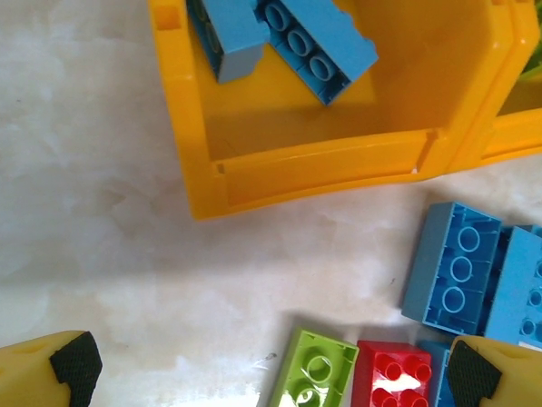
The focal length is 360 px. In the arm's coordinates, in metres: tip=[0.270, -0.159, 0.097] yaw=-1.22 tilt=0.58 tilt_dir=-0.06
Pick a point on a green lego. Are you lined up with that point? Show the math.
Green lego: pixel (318, 363)
Going straight down, the gripper lands at: (228, 303)
Offset right in the picture ≈ 0.044 m
Offset up in the picture ≈ -0.030 m
Picture right, in the arm's axes = (cos(yaw), sin(yaw)) = (cos(-1.22), sin(-1.22)) = (0.344, -0.939)
Picture up, in the arm's axes = (-sin(yaw), cos(yaw)) = (0.939, 0.344)
Move = offset right × picture right + offset up × picture up = 0.044 × (0.344, -0.939) + (-0.030) × (0.939, 0.344) = (-0.013, -0.052) m
Target = tip + move = (0.270, -0.159) + (-0.013, -0.052) = (0.257, -0.211) m
Distance to move = √((-0.013)² + (-0.052)²) = 0.054 m
Lined up (within 0.02 m)? 0.054 ≥ 0.02, so no
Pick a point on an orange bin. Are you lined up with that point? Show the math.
Orange bin: pixel (260, 143)
Going straight down, the gripper lands at: (228, 303)
Offset right in the picture ≈ 0.014 m
Offset up in the picture ≈ 0.080 m
Picture right, in the arm's axes = (cos(yaw), sin(yaw)) = (cos(-1.22), sin(-1.22)) = (0.344, -0.939)
Picture up, in the arm's axes = (-sin(yaw), cos(yaw)) = (0.939, 0.344)
Move = offset right × picture right + offset up × picture up = 0.014 × (0.344, -0.939) + 0.080 × (0.939, 0.344) = (0.080, 0.014) m
Target = tip + move = (0.270, -0.159) + (0.080, 0.014) = (0.350, -0.145) m
Distance to move = √(0.080² + 0.014²) = 0.081 m
Lined up (within 0.02 m)? 0.081 ≥ 0.02, so no
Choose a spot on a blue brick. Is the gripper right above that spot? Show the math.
Blue brick: pixel (233, 38)
Going straight down, the gripper lands at: (228, 303)
Offset right in the picture ≈ -0.004 m
Offset up in the picture ≈ 0.113 m
Picture right, in the arm's axes = (cos(yaw), sin(yaw)) = (cos(-1.22), sin(-1.22)) = (0.344, -0.939)
Picture up, in the arm's axes = (-sin(yaw), cos(yaw)) = (0.939, 0.344)
Move = offset right × picture right + offset up × picture up = -0.004 × (0.344, -0.939) + 0.113 × (0.939, 0.344) = (0.105, 0.043) m
Target = tip + move = (0.270, -0.159) + (0.105, 0.043) = (0.375, -0.116) m
Distance to move = √(0.105² + 0.043²) = 0.113 m
Lined up (within 0.02 m)? 0.113 ≥ 0.02, so no
